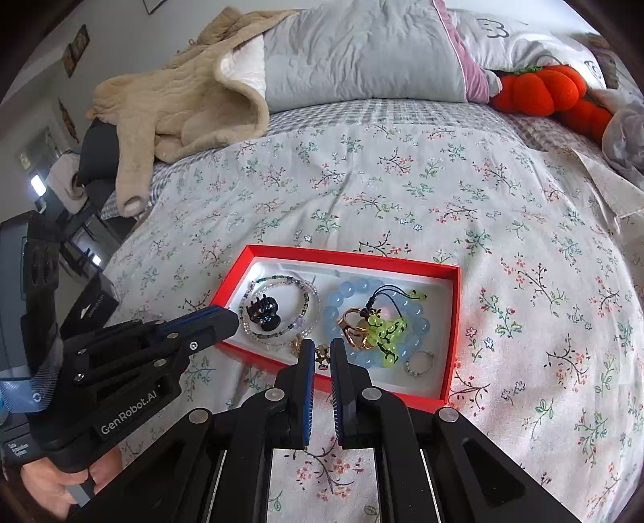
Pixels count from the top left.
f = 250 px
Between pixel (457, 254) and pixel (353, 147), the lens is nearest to pixel (457, 254).
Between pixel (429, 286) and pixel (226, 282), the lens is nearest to pixel (429, 286).
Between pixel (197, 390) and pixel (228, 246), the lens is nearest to pixel (197, 390).
